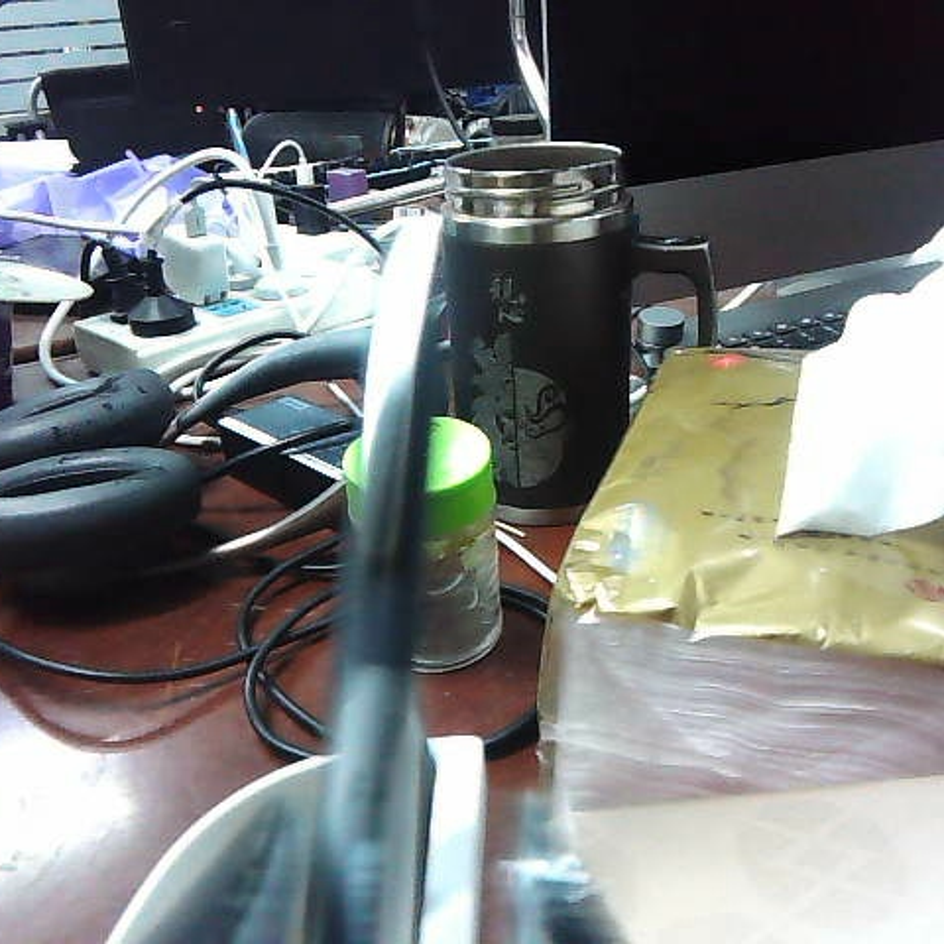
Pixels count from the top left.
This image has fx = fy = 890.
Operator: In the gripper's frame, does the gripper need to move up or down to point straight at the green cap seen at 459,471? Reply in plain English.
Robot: In the gripper frame, pointing straight at the green cap seen at 459,471 requires the gripper to move down.
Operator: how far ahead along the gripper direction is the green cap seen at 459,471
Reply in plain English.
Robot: The remaining forward travel before the fingers are even with the green cap seen at 459,471 is 7.3 inches.
